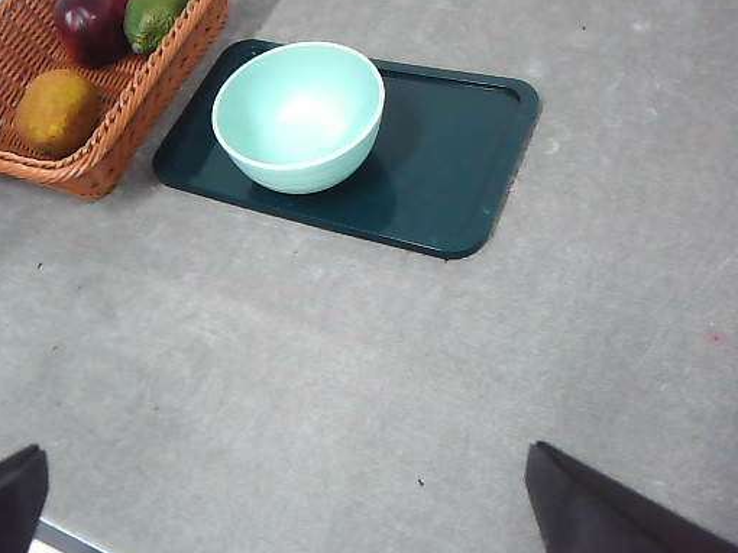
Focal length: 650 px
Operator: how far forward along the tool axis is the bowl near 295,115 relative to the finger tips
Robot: 41.2 cm
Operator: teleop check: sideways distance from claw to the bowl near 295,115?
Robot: Right by 0.7 cm
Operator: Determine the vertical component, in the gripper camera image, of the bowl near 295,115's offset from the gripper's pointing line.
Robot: Up by 2.9 cm
